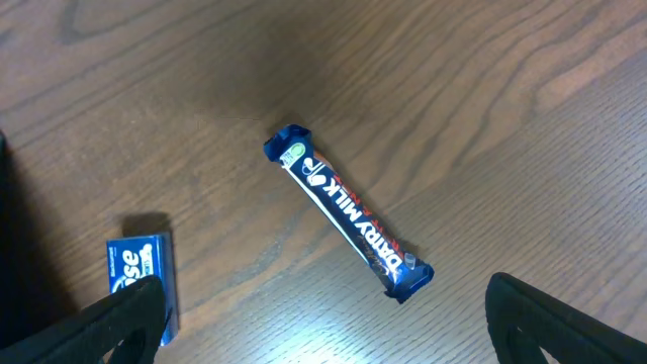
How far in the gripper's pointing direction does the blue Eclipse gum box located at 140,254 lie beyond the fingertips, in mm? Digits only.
114
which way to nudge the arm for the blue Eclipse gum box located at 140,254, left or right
left
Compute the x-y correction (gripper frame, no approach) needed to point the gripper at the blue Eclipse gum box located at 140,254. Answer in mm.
left by 127, then down by 71
